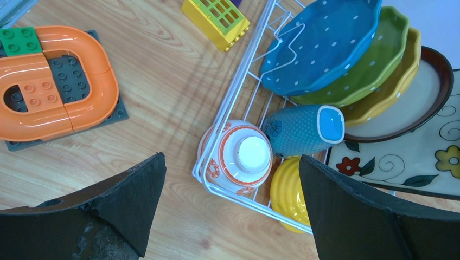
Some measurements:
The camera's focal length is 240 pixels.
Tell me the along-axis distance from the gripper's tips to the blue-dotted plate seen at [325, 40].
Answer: ~23.6 cm.
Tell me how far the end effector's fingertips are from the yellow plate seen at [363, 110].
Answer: ~26.3 cm.
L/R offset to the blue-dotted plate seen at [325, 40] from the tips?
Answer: Right: 13.2 cm.
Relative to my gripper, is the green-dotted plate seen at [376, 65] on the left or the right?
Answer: Right.
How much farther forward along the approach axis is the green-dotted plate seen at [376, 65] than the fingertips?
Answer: ~18.6 cm.
